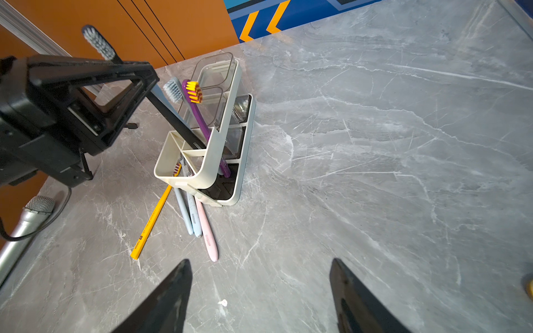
How far left or right of the fingertips is the yellow pencil at (x=153, y=219)? A rough figure will do.
Approximately 0.21 meters to the left.
How far does the toothbrush holder at (x=215, y=150) sit from the gripper fingertips? A rough figure will do.
Approximately 0.18 meters.
Is the black toothbrush at (x=172, y=118) located on the left relative to the gripper in this image? True or false?
True
How far is the purple toothbrush at (x=196, y=109) displaced sideways from the gripper fingers? A rough figure will do.
0.08 meters to the left, approximately.
Tell me the distance from the camera to the yellow pencil at (x=153, y=219). A rough figure will do.
I'd say 0.36 meters.
